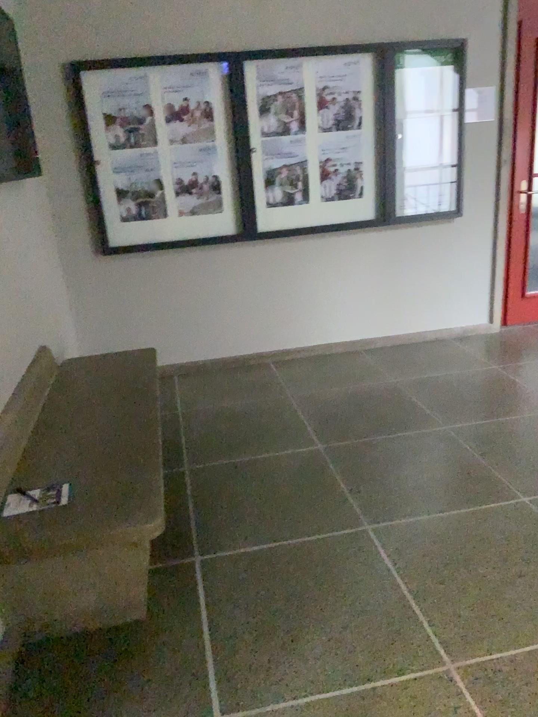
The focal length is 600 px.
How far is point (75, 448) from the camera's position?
2.20m

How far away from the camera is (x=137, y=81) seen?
358 centimetres

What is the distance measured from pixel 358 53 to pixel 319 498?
2817 mm

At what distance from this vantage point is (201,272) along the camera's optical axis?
402 cm

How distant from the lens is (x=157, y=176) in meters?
3.77

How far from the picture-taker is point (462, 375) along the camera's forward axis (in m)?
3.76

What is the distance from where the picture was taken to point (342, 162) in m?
3.98

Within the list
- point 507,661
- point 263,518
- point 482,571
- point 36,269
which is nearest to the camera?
point 507,661

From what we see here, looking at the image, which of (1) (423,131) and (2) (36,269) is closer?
(2) (36,269)

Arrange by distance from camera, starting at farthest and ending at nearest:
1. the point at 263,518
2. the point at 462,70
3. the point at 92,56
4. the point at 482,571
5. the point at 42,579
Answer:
the point at 462,70 > the point at 92,56 > the point at 263,518 > the point at 482,571 > the point at 42,579

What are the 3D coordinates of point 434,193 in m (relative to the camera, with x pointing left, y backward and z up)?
(-1.15, -4.14, 1.09)

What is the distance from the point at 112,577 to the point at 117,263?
242cm

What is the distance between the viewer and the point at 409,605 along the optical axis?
1.95 meters

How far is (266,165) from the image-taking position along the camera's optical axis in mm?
3883

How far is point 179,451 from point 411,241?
7.55 feet

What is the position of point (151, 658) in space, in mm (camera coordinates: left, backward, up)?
(355, -1822, -938)

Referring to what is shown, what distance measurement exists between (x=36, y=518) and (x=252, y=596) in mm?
772

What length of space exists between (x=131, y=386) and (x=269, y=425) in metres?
0.87

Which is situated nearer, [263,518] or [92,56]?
[263,518]

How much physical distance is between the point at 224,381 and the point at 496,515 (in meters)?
2.06

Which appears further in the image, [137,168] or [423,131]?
[423,131]

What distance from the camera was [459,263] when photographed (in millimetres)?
4359

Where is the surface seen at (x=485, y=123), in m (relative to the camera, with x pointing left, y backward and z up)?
(-1.48, -4.08, 1.55)
